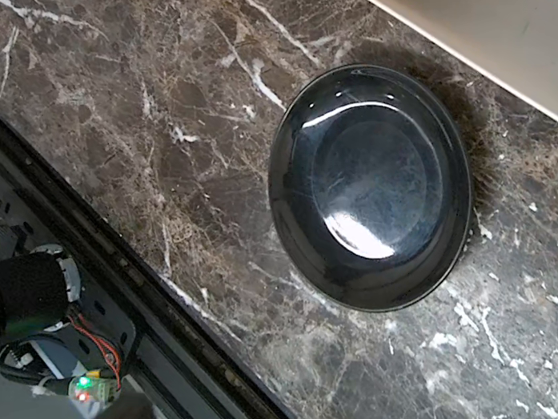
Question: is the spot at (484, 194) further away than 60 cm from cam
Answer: No.

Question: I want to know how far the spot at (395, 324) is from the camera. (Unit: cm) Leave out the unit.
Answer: 36.9

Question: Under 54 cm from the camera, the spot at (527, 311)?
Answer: Yes.

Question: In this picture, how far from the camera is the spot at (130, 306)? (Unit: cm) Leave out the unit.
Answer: 52.1

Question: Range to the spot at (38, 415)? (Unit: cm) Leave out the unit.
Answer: 61.7

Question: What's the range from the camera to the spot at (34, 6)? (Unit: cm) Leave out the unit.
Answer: 56.1

